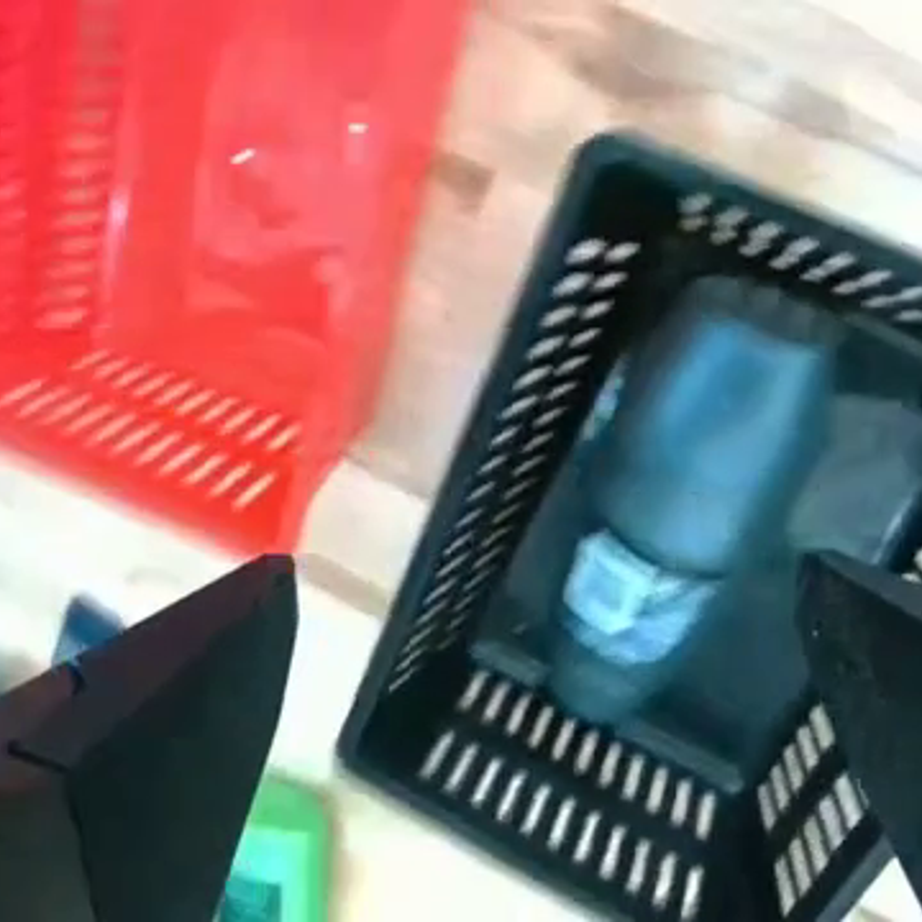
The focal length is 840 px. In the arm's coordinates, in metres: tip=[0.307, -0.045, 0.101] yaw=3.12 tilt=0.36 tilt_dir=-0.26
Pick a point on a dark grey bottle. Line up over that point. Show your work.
Dark grey bottle: pixel (687, 500)
Going straight down, the gripper lands at: (650, 466)
Gap right in the picture ~ 0.008 m
Gap up in the picture ~ -0.006 m
Picture right, in the arm's axes = (cos(yaw), sin(yaw)) = (cos(3.12), sin(3.12)) = (-1.000, 0.022)
Picture up, in the arm's axes = (-sin(yaw), cos(yaw)) = (-0.022, -1.000)
Move = gap right * picture right + gap up * picture up = 0.008 * (-1.000, 0.022) + (-0.006) * (-0.022, -1.000) = (-0.008, 0.006) m
New position = tip + move = (0.307, -0.045) + (-0.008, 0.006) = (0.299, -0.039) m
Distance to move = sqrt((-0.008)**2 + 0.006**2) = 0.010 m
Lined up before moving (within 0.02 m)? 0.010 < 0.02, so yes
